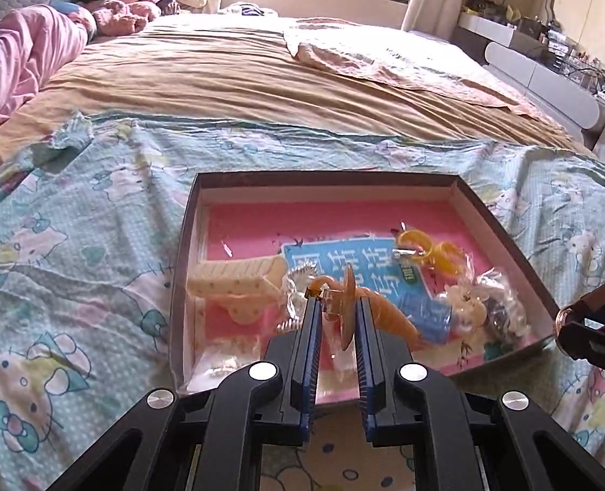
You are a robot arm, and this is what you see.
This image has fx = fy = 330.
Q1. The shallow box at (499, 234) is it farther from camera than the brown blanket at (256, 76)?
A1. No.

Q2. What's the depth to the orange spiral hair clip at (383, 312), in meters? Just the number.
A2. 0.132

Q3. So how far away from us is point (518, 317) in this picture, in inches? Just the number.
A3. 8.8

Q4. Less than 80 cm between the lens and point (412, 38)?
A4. No.

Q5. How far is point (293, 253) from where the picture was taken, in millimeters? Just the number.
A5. 293

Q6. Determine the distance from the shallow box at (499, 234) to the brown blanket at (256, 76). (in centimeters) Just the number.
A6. 57.4

